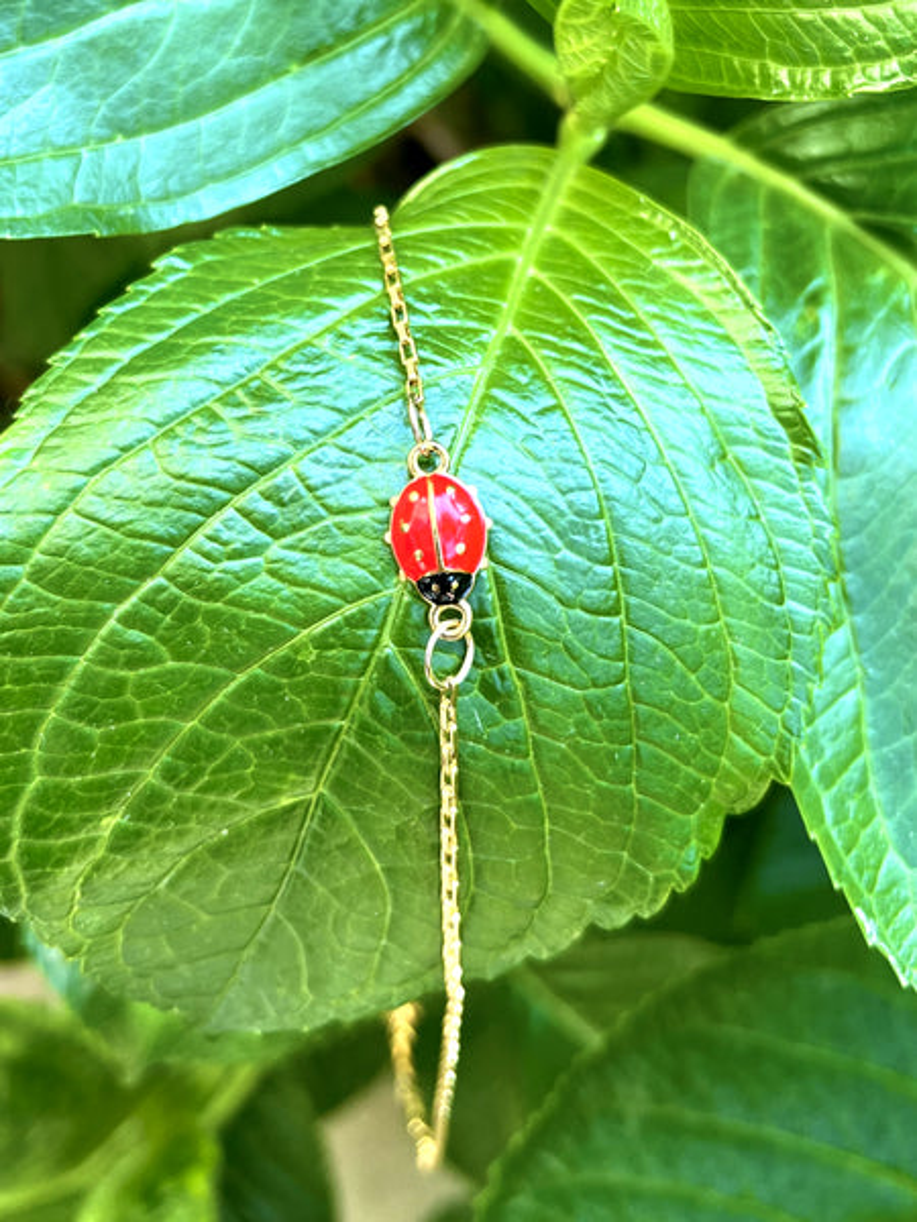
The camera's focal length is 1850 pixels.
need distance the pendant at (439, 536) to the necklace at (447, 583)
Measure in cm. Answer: 0.6
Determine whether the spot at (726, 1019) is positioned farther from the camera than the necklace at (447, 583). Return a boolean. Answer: true
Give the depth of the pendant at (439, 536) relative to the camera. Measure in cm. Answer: 14.8
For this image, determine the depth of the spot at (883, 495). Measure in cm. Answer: 17.3
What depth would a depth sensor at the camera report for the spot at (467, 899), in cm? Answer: 16.6
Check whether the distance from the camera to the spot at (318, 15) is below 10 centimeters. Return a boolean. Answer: false
